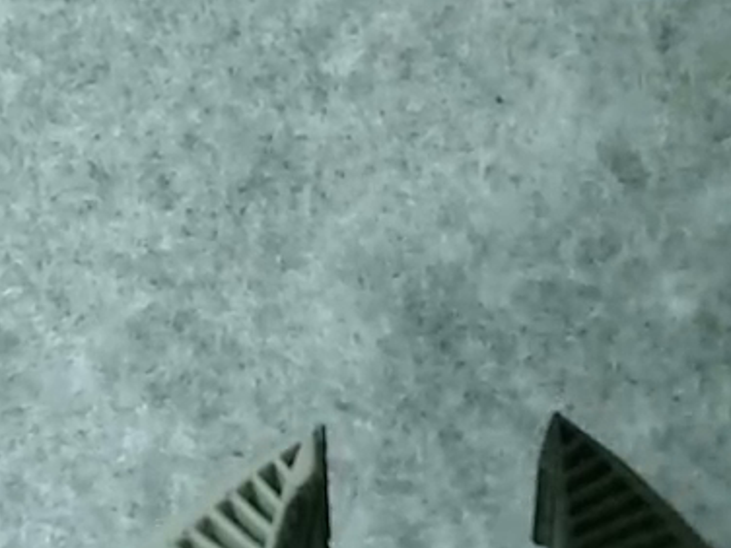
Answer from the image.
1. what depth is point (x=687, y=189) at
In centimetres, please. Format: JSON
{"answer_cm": 13.8}
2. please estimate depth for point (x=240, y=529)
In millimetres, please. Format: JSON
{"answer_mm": 100}
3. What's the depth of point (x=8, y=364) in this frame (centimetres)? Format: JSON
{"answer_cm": 15.3}
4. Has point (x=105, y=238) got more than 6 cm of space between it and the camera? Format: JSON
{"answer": true}
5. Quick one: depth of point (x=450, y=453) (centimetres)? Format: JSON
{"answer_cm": 14.3}
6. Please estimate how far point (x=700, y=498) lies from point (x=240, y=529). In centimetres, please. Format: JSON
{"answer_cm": 8.1}
